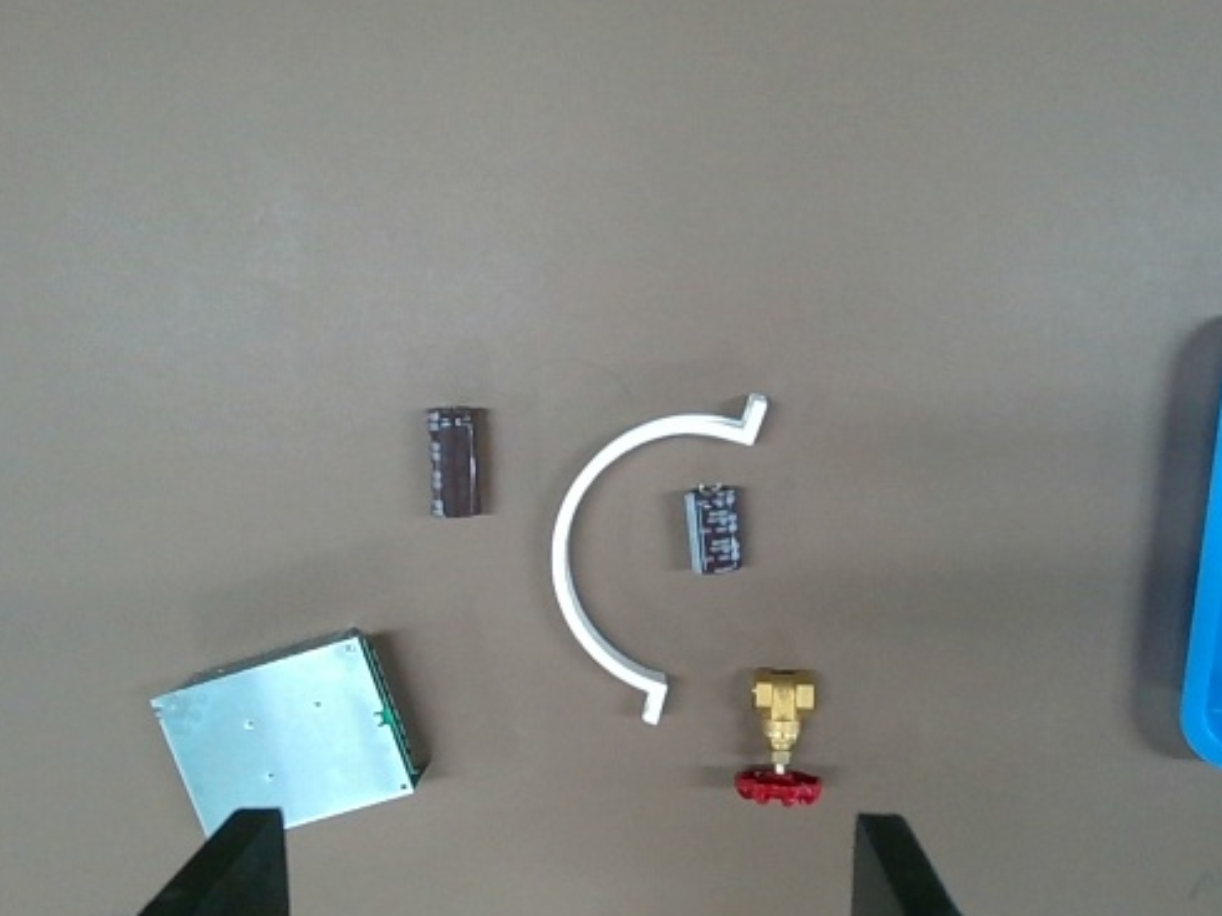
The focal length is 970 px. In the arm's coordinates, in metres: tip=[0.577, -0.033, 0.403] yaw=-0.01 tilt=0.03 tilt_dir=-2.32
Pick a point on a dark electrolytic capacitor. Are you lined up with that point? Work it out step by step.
Dark electrolytic capacitor: pixel (454, 426)
Spot straight below the gripper: (628, 529)
Error right in the picture ≈ -0.096 m
Error up in the picture ≈ 0.063 m
Picture right, in the arm's axes = (cos(yaw), sin(yaw)) = (cos(-0.01), sin(-0.01)) = (1.000, -0.010)
Picture up, in the arm's axes = (-sin(yaw), cos(yaw)) = (0.010, 1.000)
Move = error right * picture right + error up * picture up = -0.096 * (1.000, -0.010) + 0.063 * (0.010, 1.000) = (-0.095, 0.064) m
New position = tip + move = (0.577, -0.033) + (-0.095, 0.064) = (0.482, 0.031) m
Length of the move = sqrt((-0.095)^2 + 0.064^2) = 0.115 m
Lined up (within 0.02 m)? 0.115 >= 0.02, so no
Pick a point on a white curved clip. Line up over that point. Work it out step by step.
White curved clip: pixel (740, 429)
Spot straight below the gripper: (628, 529)
Error right in the picture ≈ 0.063 m
Error up in the picture ≈ 0.060 m
Picture right, in the arm's axes = (cos(yaw), sin(yaw)) = (cos(-0.01), sin(-0.01)) = (1.000, -0.010)
Picture up, in the arm's axes = (-sin(yaw), cos(yaw)) = (0.010, 1.000)
Move = error right * picture right + error up * picture up = 0.063 * (1.000, -0.010) + 0.060 * (0.010, 1.000) = (0.064, 0.059) m
New position = tip + move = (0.577, -0.033) + (0.064, 0.059) = (0.641, 0.026) m
Length of the move = sqrt(0.064^2 + 0.059^2) = 0.087 m
Lined up before moving (within 0.02 m)? 0.087 >= 0.02, so no
